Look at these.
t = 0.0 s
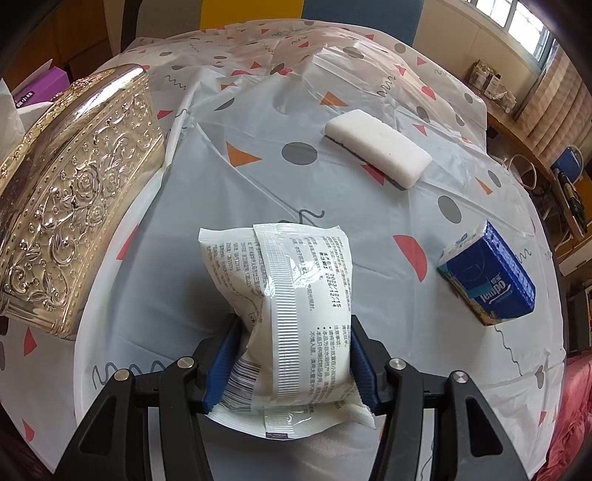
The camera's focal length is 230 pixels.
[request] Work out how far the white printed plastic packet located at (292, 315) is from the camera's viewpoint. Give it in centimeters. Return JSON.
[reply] {"answer_cm": 8.3}
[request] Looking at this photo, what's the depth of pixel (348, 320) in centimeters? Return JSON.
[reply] {"answer_cm": 9.0}
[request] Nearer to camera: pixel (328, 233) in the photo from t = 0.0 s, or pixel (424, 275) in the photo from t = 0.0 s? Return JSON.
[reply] {"answer": "pixel (328, 233) in the photo from t = 0.0 s"}
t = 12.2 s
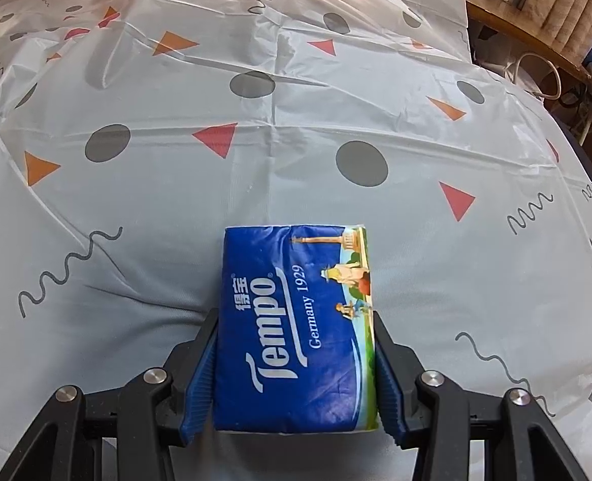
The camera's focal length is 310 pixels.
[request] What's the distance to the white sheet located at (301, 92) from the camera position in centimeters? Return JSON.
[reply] {"answer_cm": 20.1}
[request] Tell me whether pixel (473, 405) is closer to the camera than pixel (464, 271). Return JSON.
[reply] {"answer": true}
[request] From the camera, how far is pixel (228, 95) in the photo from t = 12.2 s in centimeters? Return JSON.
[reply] {"answer_cm": 19.0}
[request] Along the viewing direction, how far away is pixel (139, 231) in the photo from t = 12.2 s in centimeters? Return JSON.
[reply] {"answer_cm": 14.0}
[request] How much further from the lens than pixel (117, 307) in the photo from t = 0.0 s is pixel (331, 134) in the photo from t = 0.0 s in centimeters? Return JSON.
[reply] {"answer_cm": 7.8}
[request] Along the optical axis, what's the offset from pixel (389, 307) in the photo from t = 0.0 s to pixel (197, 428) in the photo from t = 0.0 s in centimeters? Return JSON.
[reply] {"answer_cm": -8.7}
